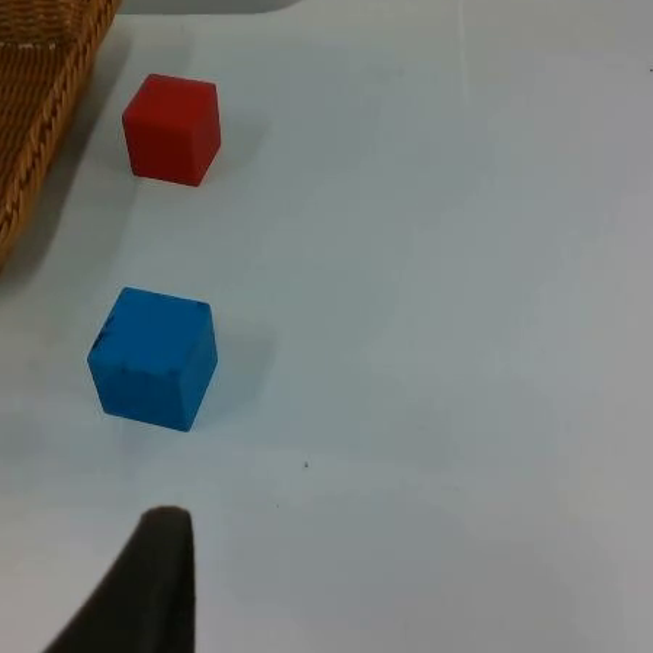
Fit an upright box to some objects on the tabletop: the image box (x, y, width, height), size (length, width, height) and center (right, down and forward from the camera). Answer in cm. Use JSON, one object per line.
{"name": "blue cube", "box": [87, 287, 131, 144], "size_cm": [5.1, 5.0, 5.1], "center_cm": [-8.6, 2.0, 44.9]}

